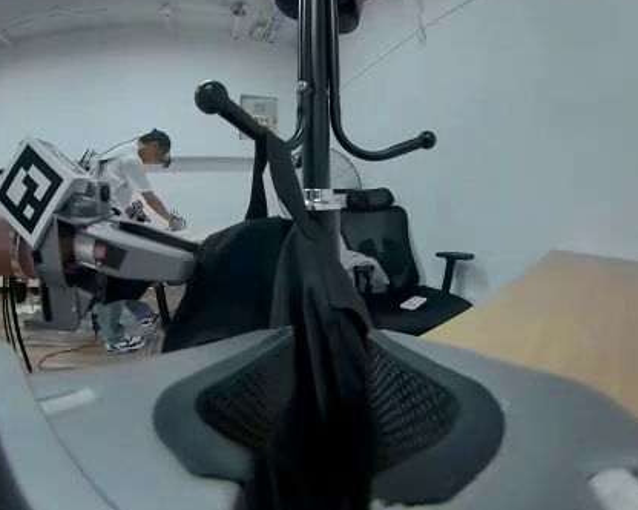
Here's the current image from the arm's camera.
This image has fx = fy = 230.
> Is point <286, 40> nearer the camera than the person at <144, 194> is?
nope
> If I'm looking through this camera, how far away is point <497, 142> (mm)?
844 millimeters
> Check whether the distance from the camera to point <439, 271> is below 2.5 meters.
yep
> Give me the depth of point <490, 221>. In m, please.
0.976 meters
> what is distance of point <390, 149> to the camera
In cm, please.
23.2 centimeters
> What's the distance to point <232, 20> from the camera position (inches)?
67.3 inches
